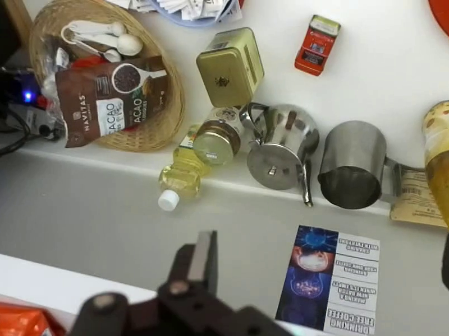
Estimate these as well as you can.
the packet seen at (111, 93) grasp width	11.6 cm
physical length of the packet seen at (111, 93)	17.8 cm
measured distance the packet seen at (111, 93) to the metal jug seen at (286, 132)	29.4 cm
